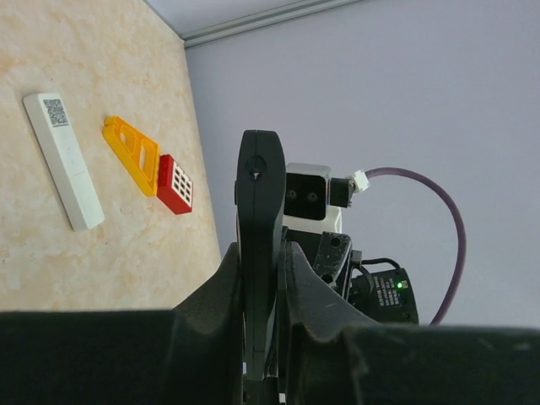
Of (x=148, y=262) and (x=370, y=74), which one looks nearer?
(x=148, y=262)

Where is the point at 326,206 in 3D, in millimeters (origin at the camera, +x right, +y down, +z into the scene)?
(47, 3, 303)

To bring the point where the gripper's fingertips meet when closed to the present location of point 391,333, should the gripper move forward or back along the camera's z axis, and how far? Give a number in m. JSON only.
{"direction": "back", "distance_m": 0.109}

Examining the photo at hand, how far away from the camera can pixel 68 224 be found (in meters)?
0.398

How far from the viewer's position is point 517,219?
0.805 metres

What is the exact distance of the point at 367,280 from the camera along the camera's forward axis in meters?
0.336

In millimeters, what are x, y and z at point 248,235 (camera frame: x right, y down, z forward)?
(-6, 9, 100)

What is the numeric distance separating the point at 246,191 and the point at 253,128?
83.2 centimetres

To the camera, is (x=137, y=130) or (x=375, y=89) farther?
(x=375, y=89)

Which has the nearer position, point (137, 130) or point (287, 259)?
point (287, 259)

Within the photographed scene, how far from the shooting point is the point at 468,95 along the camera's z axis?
2.679 feet

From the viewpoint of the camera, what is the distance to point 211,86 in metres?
0.926

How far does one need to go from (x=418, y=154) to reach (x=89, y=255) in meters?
0.715

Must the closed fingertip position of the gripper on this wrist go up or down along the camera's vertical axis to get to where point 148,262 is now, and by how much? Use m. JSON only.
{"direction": "down", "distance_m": 0.071}

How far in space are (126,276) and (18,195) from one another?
187mm

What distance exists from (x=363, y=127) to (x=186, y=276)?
1.715 feet

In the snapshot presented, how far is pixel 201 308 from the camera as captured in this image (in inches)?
3.33

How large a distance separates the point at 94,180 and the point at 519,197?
33.39 inches

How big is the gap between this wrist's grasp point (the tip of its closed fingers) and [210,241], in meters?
0.687

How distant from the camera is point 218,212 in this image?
0.903 m

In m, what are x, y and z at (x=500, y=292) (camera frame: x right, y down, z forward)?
(0.518, 0.202, 0.815)

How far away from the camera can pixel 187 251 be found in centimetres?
69.4

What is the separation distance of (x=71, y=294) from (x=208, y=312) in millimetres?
368

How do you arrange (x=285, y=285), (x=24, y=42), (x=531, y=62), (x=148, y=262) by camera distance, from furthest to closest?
(x=531, y=62), (x=148, y=262), (x=24, y=42), (x=285, y=285)

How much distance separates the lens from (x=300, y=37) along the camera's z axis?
884mm

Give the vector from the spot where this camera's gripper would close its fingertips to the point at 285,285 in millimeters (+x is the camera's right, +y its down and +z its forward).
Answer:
(6, 5, -42)

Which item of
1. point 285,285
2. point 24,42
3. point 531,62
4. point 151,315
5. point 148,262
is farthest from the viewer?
point 531,62
